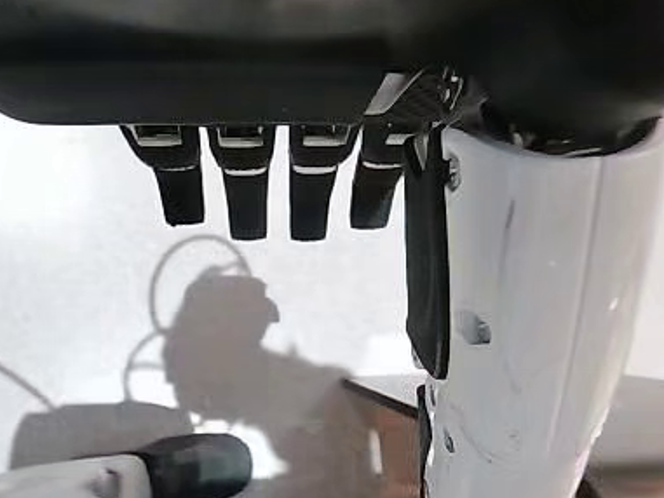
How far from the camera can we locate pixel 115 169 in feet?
1.720

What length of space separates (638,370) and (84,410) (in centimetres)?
51.0

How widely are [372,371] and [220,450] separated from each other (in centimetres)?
15.4

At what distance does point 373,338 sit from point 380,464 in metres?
0.113

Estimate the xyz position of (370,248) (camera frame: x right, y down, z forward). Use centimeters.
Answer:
(3.5, 0.0, 53.7)

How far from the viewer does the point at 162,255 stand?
1.695ft

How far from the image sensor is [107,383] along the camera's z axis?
493 mm

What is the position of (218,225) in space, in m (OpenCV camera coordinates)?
(-0.107, -0.022, 0.526)

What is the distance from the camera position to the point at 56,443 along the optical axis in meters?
0.479

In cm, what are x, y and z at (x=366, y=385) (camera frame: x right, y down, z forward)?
(3.1, 12.3, 50.7)

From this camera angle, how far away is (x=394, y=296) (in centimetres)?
53.2

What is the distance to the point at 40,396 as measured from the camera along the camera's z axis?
484 mm

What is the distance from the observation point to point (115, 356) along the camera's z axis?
0.498 meters

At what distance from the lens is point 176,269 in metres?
0.516

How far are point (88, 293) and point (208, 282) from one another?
111mm

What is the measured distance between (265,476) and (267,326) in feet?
0.439

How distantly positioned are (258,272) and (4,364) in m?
0.244

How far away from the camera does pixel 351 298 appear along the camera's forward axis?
52.8cm
